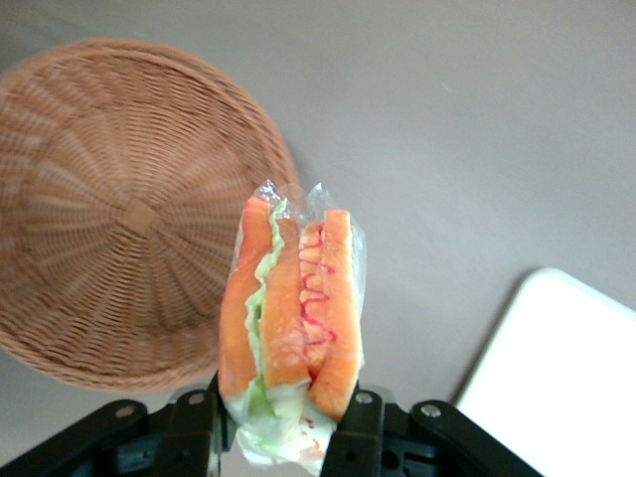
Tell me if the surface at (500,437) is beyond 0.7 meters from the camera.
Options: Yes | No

No

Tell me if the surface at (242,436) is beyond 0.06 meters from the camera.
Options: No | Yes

Yes

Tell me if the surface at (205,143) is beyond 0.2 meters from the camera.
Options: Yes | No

Yes

